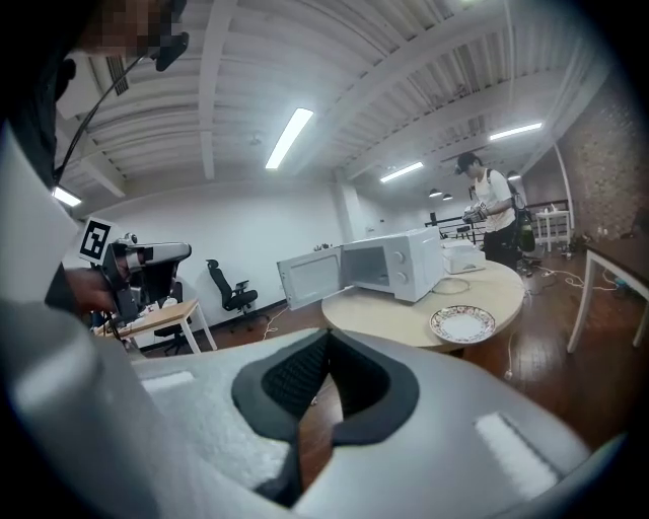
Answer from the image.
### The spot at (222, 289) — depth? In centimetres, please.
201.1 cm

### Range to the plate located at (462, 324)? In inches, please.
11.9 in

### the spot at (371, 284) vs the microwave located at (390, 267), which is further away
the spot at (371, 284)

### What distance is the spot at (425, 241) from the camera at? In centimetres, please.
51.5 cm

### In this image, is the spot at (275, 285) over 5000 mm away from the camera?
no

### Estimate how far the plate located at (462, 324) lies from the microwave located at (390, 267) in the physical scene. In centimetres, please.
29.3 cm

